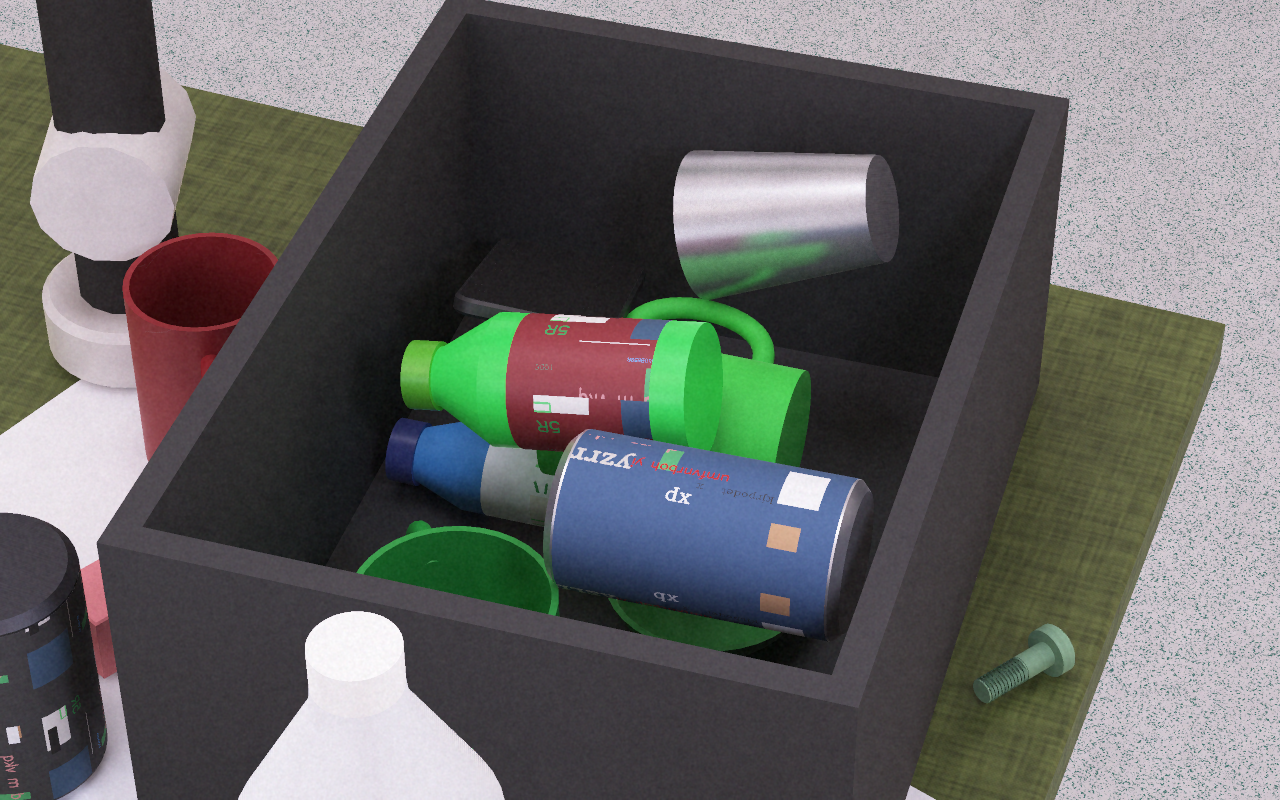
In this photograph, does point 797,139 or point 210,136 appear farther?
point 210,136

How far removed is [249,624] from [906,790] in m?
0.30

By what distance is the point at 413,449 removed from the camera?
55.80 inches

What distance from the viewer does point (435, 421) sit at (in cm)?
148.3

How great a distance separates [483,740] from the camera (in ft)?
3.87

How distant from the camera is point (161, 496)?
119.4 centimetres

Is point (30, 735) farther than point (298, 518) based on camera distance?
No

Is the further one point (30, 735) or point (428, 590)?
point (30, 735)

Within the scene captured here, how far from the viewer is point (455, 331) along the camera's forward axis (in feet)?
5.03

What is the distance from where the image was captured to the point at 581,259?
4.807 ft

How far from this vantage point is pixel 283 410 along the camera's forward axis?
1311 mm

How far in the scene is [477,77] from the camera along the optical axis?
1474mm

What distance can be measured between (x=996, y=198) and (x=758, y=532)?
11.70 inches

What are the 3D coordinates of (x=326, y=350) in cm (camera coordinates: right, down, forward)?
(-13.8, -2.2, 135.0)

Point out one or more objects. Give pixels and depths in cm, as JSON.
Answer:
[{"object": "bolt", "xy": [1029, 663], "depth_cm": 134.0}, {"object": "phone", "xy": [548, 283], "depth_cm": 140.0}]

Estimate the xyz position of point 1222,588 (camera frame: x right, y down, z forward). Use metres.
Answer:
(0.437, 0.141, 2.301)

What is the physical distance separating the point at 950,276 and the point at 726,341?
126 millimetres

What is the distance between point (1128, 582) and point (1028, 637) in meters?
0.08
